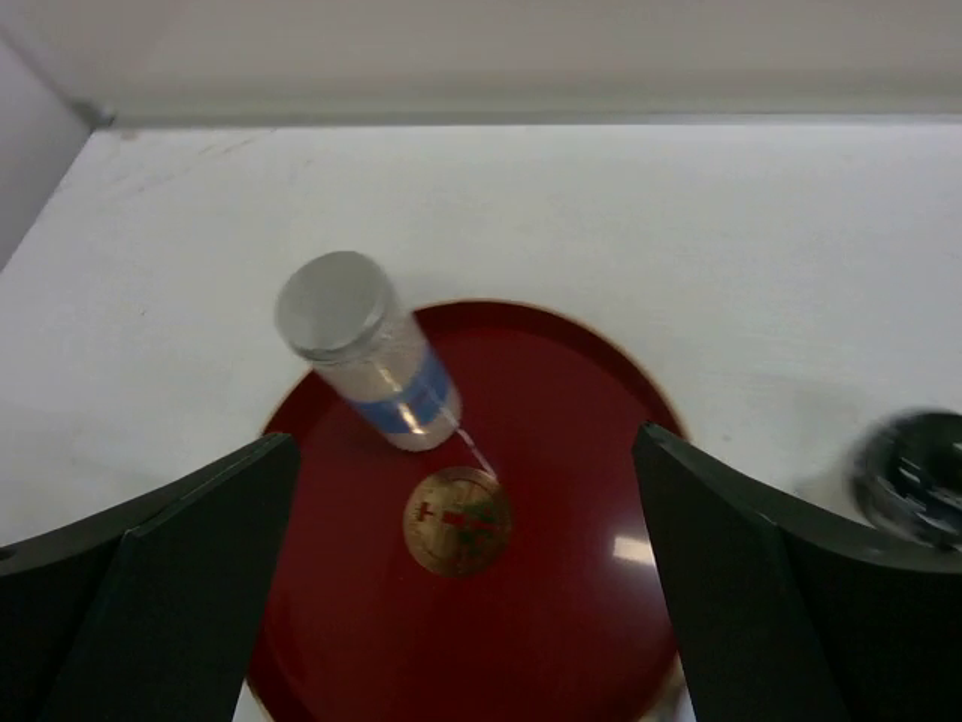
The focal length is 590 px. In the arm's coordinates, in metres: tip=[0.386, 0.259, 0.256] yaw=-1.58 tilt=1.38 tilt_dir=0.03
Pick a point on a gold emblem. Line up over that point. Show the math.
Gold emblem: at (457, 521)
Spot straight below the gripper: (560, 584)
Error right in the image: about -0.061 m
Error up in the image: about 0.040 m
Image right, in the arm's axes = (cos(yaw), sin(yaw)) = (cos(-1.58), sin(-1.58)) = (-0.009, -1.000)
Image up, in the arm's axes = (-sin(yaw), cos(yaw)) = (1.000, -0.009)
Move = error right * image right + error up * image up = -0.061 * (-0.009, -1.000) + 0.040 * (1.000, -0.009) = (0.041, 0.061) m
Goal = tip + move = (0.386, 0.259) + (0.041, 0.061) = (0.427, 0.320) m
Length of the move = sqrt(0.041^2 + 0.061^2) = 0.073 m
Lined up to begin with (within 0.02 m)? 0.073 >= 0.02, so no
